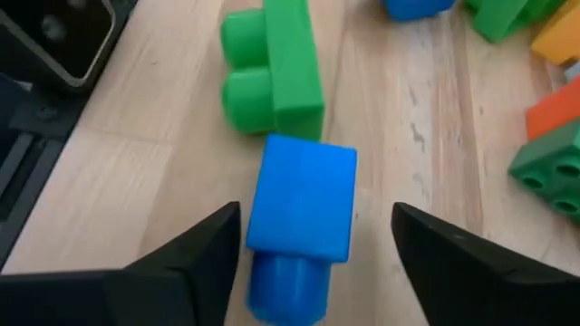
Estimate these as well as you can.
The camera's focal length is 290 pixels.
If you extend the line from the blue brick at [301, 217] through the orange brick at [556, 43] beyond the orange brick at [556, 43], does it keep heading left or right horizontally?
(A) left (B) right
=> B
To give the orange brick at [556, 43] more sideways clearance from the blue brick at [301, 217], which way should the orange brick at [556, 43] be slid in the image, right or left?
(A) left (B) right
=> B
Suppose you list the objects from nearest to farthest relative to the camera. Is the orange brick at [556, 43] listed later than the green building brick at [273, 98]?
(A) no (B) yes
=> B
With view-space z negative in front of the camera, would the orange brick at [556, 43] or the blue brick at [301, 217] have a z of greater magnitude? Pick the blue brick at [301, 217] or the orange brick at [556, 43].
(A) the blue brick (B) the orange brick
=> B
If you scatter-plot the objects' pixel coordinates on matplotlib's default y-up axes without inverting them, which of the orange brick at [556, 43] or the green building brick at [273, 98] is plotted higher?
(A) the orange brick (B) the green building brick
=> B
